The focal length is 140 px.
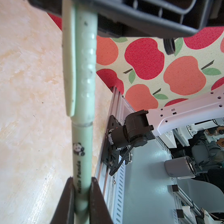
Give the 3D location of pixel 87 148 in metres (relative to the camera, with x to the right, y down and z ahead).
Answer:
(-0.014, 0.018, 0.071)

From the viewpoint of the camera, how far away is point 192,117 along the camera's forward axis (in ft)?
1.28

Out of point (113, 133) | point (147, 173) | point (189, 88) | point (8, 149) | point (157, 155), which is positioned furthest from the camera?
point (157, 155)

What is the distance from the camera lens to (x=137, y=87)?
729mm

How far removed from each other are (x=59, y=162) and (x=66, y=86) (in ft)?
0.94

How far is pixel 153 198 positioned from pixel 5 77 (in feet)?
2.09

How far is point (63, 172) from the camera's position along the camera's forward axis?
298 mm

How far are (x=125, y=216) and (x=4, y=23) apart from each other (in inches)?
23.95

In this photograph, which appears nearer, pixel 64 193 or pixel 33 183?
pixel 64 193

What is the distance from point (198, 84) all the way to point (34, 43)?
2.288ft

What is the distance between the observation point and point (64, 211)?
0.06 metres

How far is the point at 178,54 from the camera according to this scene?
62.1 cm

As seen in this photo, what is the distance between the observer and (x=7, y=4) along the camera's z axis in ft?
1.11

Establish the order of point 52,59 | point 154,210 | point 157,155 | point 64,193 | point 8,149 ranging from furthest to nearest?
point 157,155 → point 154,210 → point 52,59 → point 8,149 → point 64,193

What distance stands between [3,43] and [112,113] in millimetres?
442

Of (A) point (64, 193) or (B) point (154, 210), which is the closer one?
(A) point (64, 193)

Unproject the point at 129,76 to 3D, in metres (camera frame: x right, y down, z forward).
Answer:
(0.078, -0.164, 0.694)

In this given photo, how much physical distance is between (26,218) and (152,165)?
0.59 metres

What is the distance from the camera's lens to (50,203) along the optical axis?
250 millimetres

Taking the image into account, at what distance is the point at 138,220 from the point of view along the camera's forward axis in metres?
0.46

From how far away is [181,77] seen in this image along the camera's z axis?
68.0 centimetres

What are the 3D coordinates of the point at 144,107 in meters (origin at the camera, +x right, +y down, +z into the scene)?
(0.166, -0.025, 0.803)

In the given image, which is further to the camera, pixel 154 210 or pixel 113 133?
pixel 154 210
